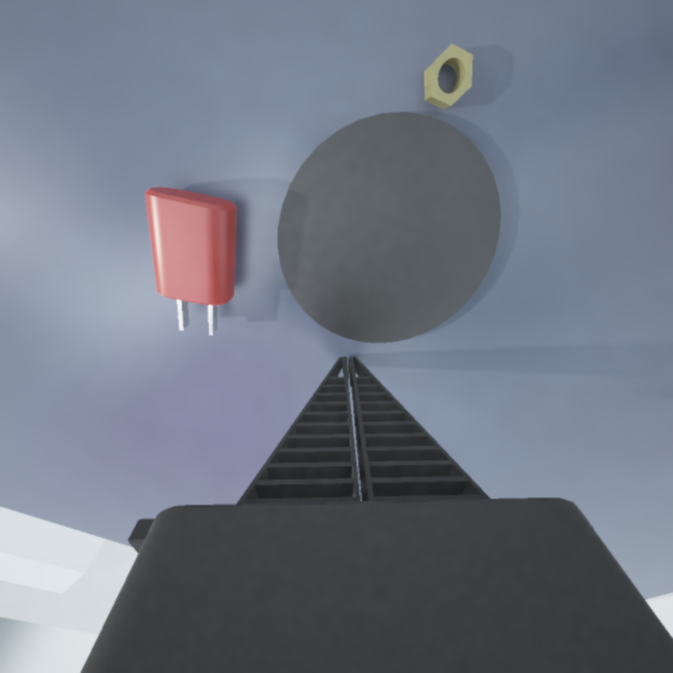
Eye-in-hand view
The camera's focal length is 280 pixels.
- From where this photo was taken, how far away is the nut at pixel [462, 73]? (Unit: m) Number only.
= 0.089
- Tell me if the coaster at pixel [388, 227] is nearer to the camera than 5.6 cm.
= no
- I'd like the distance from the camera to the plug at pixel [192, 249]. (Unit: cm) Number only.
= 10.1
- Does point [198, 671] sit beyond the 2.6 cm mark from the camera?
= yes
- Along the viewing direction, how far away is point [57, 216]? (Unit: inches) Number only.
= 4.4
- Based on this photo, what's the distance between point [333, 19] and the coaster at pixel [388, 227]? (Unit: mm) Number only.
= 63
